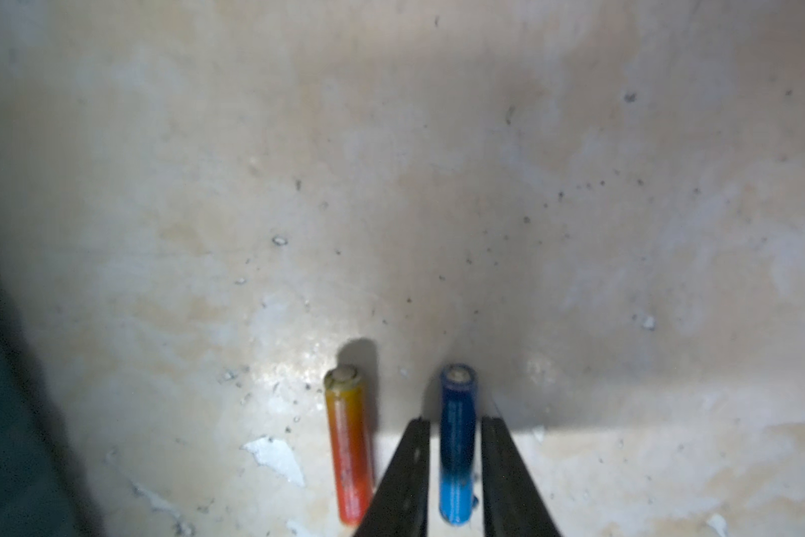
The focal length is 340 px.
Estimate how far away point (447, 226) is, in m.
0.085
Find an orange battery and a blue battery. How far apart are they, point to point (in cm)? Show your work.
Orange battery: at (348, 448), depth ≈ 8.8 cm
Blue battery: at (457, 442), depth ≈ 9.0 cm
Offset in the image plane ≈ 2.9 cm
Depth offset = 9.0 - 8.8 = 0.2 cm
Distance = √(offset in the image plane² + depth offset²) = √(2.9² + 0.2²) = 2.9 cm
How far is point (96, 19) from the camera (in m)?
0.073
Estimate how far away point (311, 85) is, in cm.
7.7
